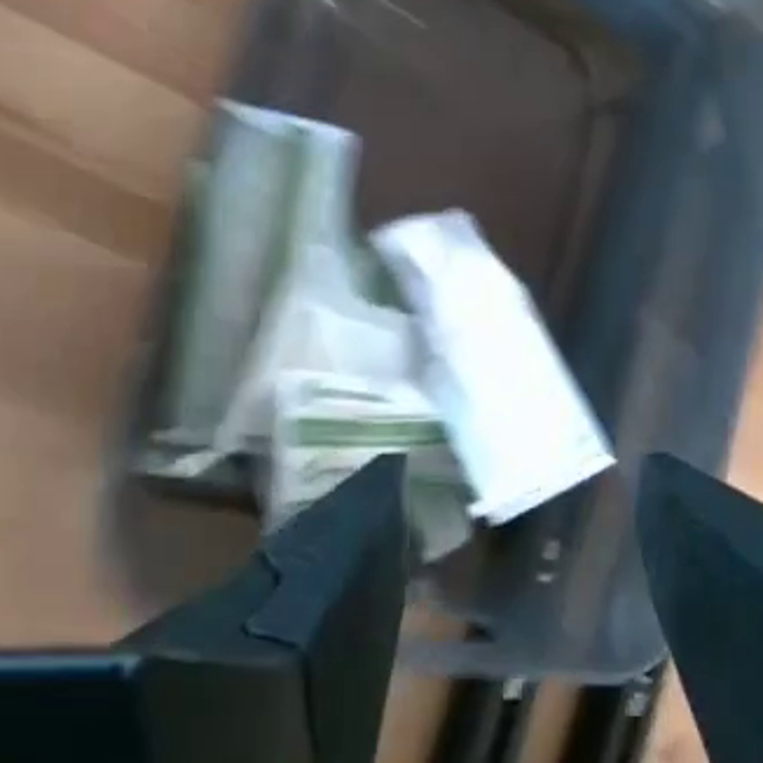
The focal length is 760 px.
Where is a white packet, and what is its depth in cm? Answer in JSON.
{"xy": [502, 389], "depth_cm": 20.4}
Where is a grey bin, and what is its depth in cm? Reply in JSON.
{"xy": [565, 71], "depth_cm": 25.1}
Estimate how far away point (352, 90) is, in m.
0.215
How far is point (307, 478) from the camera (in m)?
0.179
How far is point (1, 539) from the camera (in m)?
0.176
